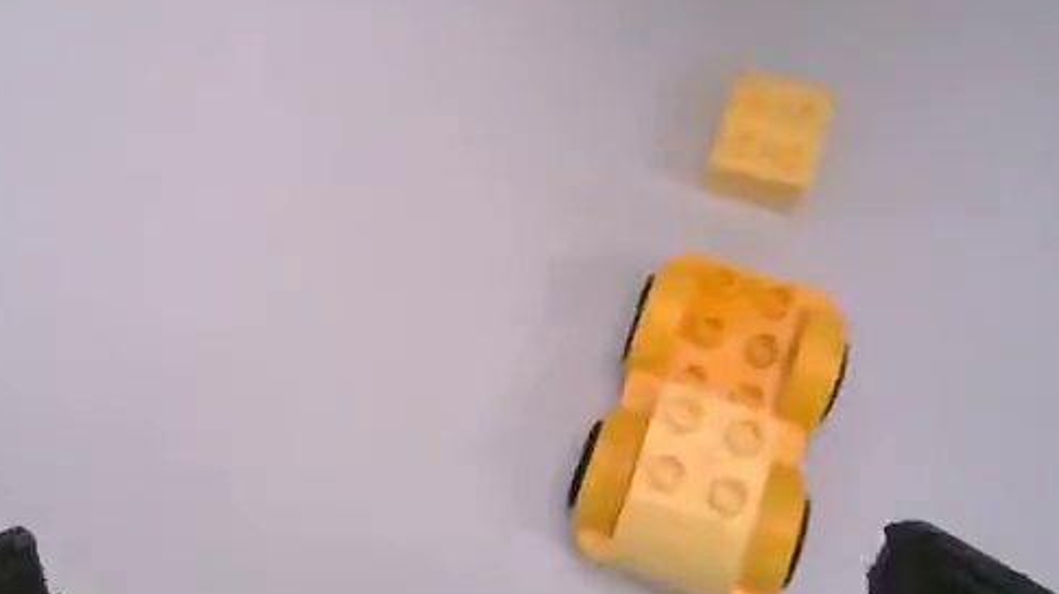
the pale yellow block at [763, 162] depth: 27 cm.
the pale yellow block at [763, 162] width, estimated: 3 cm.
